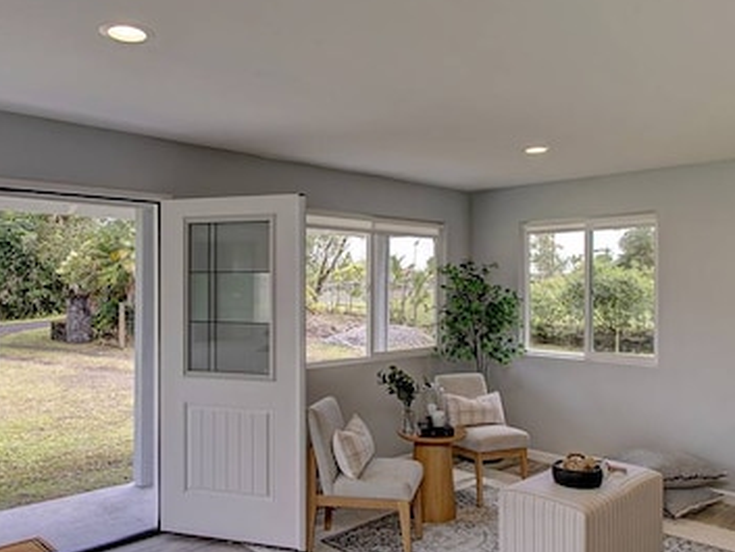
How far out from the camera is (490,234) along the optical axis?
19.9 ft

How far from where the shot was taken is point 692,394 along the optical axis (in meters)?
4.81

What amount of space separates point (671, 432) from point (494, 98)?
3232 millimetres

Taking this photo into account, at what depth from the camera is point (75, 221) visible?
963 centimetres

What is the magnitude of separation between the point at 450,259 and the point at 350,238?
1.15m

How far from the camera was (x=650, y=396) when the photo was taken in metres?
5.03

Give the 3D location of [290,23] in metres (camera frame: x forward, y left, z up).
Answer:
(2.20, 0.27, 0.88)

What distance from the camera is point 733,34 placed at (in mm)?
2324

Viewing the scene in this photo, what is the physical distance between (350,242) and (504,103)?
2.40m

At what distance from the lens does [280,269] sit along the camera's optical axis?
3684 mm

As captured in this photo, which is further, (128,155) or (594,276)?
(594,276)

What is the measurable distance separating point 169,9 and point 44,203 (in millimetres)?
2571

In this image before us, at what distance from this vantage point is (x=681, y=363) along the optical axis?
16.0 feet

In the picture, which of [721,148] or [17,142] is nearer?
[17,142]

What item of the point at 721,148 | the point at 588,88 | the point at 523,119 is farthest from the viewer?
the point at 721,148

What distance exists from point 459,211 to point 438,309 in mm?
986

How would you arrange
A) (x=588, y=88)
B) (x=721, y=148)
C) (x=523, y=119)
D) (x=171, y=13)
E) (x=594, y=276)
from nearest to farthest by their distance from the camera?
(x=171, y=13)
(x=588, y=88)
(x=523, y=119)
(x=721, y=148)
(x=594, y=276)

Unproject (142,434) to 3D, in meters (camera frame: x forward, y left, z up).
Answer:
(4.54, 1.65, -1.16)

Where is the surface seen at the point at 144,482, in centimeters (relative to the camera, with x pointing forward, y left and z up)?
(469, 170, -156)

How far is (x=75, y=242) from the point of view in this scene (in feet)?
31.5

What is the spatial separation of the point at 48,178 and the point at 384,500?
8.56ft

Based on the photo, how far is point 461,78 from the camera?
9.19 feet

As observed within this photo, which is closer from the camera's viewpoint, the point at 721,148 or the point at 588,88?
the point at 588,88
